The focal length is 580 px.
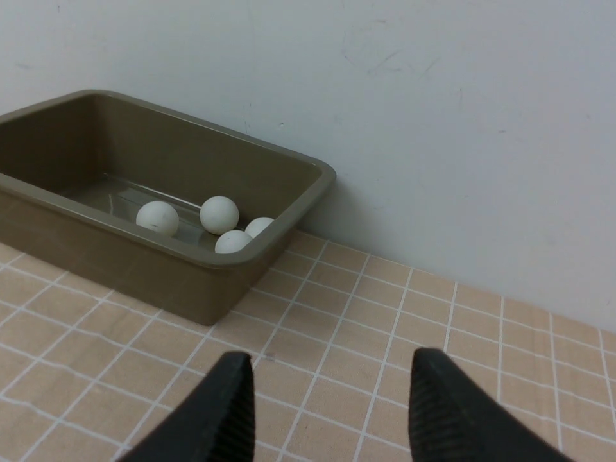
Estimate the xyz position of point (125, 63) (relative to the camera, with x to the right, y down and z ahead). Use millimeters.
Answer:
(-198, -181, 639)

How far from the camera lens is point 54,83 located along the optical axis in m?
0.683

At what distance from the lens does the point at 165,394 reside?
41.7cm

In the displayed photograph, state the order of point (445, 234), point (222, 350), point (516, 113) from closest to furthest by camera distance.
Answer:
point (222, 350), point (516, 113), point (445, 234)

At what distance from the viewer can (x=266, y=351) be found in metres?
0.472

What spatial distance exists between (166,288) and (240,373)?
38.1 cm

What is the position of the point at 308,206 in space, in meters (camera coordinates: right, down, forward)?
(0.001, -0.022, 0.511)

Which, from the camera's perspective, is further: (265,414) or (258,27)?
(258,27)

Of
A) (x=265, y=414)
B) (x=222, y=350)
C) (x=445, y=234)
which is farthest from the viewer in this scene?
(x=445, y=234)

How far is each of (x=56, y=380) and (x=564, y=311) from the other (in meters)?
0.473

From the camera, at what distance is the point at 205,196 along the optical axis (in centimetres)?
63.9

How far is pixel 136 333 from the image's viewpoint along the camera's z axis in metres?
0.465

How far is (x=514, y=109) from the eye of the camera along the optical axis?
517 millimetres

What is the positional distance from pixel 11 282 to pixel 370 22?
384 millimetres

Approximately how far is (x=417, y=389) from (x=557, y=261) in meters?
0.511

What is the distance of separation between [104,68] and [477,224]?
0.435 m

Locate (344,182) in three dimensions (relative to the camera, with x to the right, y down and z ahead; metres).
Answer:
(0.038, -0.051, 0.610)

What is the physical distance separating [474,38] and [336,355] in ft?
0.969

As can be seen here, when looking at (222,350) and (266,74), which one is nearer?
(222,350)

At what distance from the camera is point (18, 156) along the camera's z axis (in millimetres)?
568

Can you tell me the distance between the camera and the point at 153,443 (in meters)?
0.082

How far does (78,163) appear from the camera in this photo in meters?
0.645
